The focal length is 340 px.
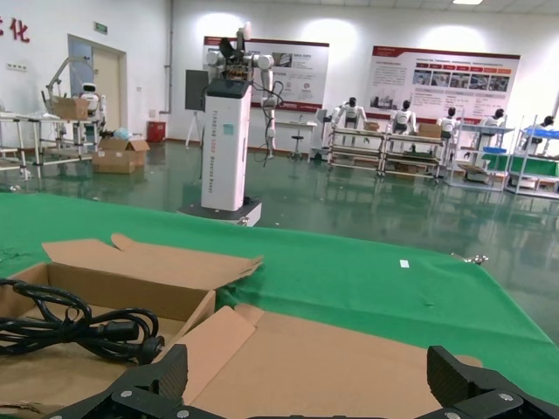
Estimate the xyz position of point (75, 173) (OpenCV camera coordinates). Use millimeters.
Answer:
(-2787, -518, 4595)

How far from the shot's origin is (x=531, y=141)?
510.5 cm

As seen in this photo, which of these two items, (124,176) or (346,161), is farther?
(346,161)

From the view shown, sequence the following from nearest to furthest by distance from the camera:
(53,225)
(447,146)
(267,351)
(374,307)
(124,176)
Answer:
(267,351)
(374,307)
(53,225)
(124,176)
(447,146)

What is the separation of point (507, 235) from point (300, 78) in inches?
176.38

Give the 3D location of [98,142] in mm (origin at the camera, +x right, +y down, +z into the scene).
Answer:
(-2719, -1023, 5045)

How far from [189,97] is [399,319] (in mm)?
6894

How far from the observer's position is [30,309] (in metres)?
0.452

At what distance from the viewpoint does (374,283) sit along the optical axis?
60.6 cm

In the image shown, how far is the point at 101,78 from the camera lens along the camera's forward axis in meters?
5.859

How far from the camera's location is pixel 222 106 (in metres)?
2.464

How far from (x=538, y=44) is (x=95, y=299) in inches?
291.24

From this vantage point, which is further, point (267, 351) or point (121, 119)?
point (121, 119)

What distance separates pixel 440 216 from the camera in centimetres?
392.8

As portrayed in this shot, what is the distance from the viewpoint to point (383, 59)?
6096mm

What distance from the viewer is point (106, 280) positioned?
47.1 cm

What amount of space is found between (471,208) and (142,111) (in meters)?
5.965

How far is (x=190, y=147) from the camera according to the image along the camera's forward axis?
689.6cm

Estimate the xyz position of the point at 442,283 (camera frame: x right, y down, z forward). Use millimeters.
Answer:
(292, 130, 617)

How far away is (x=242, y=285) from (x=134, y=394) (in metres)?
0.457

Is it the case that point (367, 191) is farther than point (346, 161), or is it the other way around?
point (346, 161)

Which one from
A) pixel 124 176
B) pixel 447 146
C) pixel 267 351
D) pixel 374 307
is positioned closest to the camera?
pixel 267 351

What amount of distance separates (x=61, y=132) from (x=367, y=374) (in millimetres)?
5950
